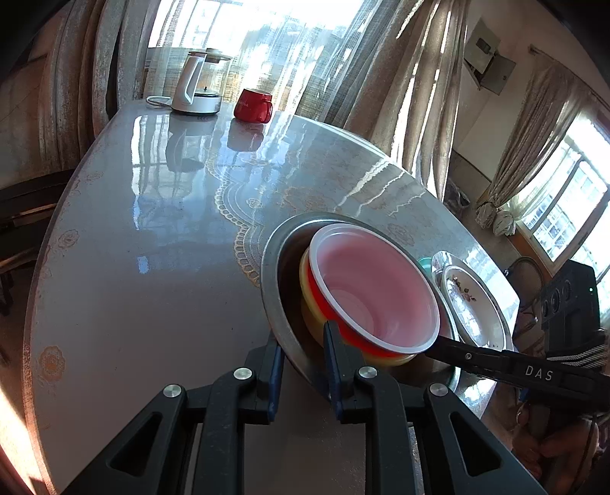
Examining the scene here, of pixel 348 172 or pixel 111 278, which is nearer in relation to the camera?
pixel 111 278

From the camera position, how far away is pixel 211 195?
252 mm

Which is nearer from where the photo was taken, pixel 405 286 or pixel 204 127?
pixel 405 286

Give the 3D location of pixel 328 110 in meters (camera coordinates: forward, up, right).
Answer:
(1.034, 0.818, 0.131)

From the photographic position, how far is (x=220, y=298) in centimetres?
17.2

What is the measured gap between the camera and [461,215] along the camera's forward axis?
6.431ft

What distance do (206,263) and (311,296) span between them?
10.6cm

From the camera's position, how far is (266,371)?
0.082 meters

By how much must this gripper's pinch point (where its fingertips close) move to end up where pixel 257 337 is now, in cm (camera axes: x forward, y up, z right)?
(3.2, -1.7, -3.3)

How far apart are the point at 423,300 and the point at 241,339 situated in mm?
144

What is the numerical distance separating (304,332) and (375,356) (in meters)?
0.044

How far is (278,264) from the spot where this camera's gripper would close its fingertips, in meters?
0.039

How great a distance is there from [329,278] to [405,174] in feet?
2.436

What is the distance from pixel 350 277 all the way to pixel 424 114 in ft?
3.995

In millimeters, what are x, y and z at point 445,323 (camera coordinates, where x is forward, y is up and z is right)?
(173, -51, 123)

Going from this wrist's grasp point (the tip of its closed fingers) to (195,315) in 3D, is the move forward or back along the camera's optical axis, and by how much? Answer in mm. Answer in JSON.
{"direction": "forward", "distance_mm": 24}

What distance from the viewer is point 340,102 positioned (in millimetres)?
1011

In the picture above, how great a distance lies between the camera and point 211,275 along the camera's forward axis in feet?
0.597

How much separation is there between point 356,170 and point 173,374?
0.541 metres

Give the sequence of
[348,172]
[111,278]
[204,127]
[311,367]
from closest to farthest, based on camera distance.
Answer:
[311,367]
[111,278]
[204,127]
[348,172]

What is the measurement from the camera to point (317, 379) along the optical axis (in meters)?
0.098

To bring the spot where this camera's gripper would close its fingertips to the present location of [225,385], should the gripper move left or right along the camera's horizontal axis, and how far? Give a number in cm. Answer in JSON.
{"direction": "left", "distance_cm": 2.6}

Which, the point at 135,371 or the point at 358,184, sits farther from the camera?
the point at 358,184

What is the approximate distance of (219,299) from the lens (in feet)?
0.561

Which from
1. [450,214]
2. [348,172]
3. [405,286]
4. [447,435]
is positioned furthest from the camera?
[450,214]

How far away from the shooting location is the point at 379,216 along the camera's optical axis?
0.387 m

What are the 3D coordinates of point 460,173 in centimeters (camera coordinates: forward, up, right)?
(195.3, 99.2, 169.0)
